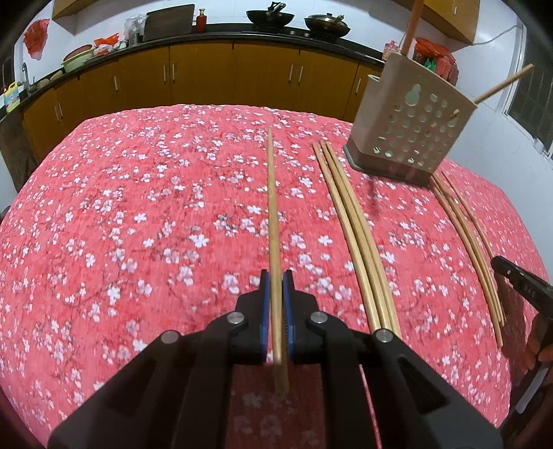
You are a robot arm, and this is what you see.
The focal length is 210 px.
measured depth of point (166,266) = 0.13 meters
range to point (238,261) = 0.14 meters
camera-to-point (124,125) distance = 0.24 meters
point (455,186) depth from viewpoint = 0.28 meters
